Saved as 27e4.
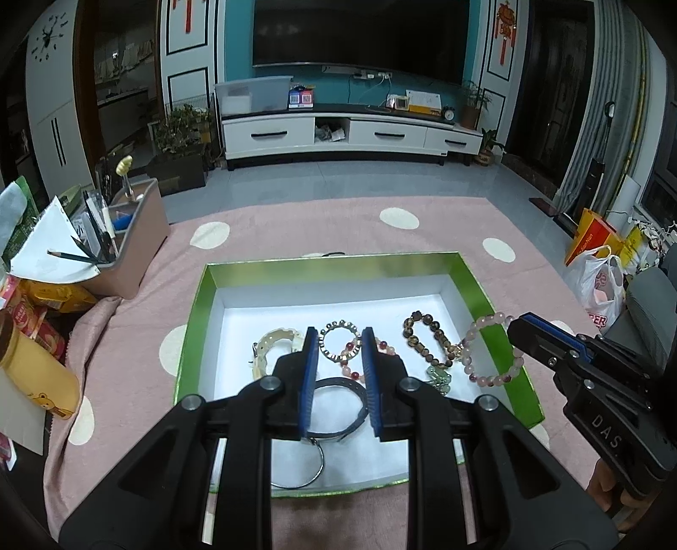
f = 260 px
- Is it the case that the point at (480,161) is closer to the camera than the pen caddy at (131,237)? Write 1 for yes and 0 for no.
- 0
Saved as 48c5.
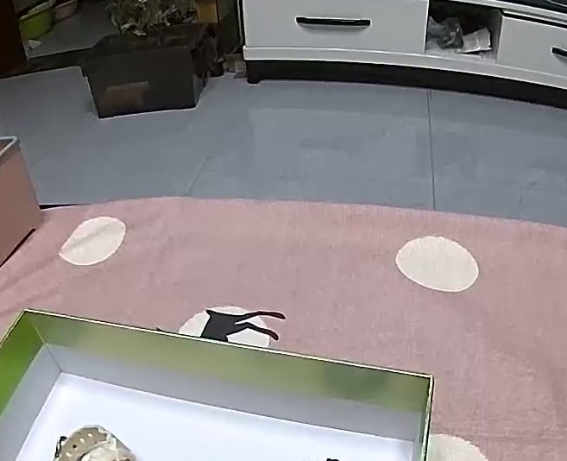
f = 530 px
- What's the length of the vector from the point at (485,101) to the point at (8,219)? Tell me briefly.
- Close to 1.598m.
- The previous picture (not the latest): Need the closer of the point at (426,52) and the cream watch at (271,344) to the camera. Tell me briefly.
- The cream watch at (271,344).
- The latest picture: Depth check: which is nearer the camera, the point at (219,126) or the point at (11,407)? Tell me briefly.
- The point at (11,407) is nearer.
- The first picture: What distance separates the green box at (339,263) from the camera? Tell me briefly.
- Estimated at 0.257m.
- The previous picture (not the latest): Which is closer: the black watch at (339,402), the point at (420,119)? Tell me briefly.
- That's the black watch at (339,402).
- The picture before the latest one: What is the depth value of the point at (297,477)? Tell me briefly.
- Looks like 0.162m.
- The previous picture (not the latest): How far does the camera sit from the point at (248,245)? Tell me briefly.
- That's 0.370m.
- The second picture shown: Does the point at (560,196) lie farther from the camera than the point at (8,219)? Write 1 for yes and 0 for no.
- 1
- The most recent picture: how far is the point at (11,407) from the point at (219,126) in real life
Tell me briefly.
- Close to 1.370m.
